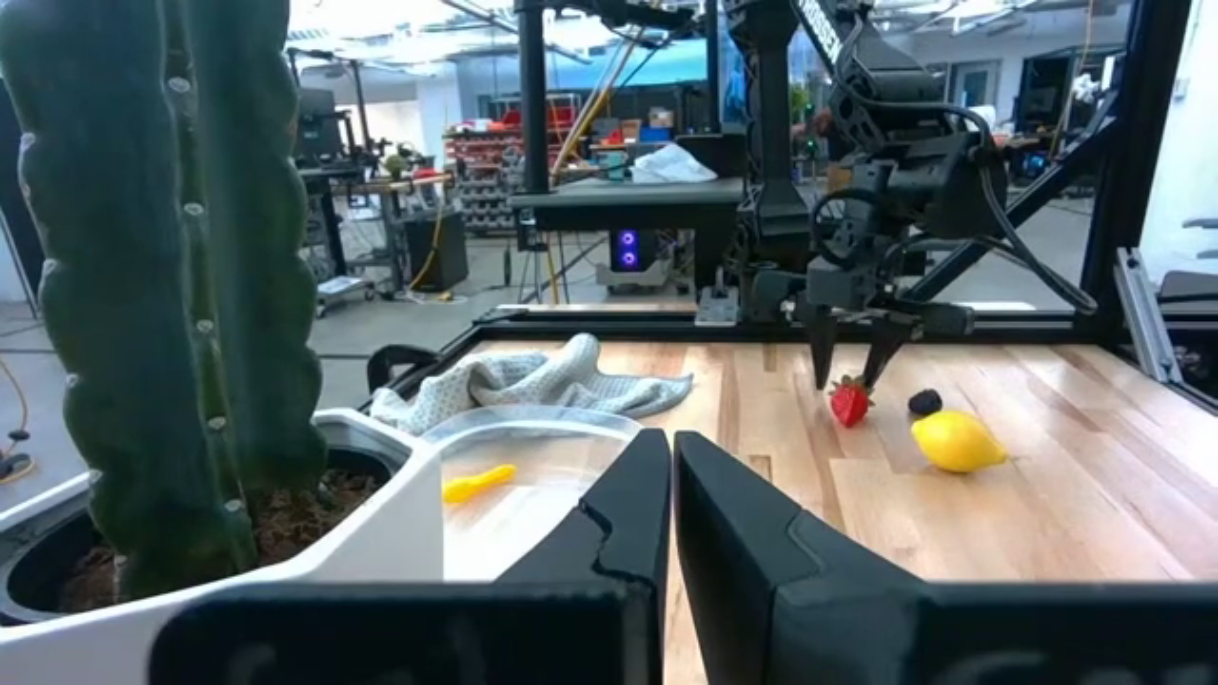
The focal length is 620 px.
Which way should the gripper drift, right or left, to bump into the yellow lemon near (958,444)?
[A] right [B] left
[A]
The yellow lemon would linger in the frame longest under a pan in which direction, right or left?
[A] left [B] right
[B]
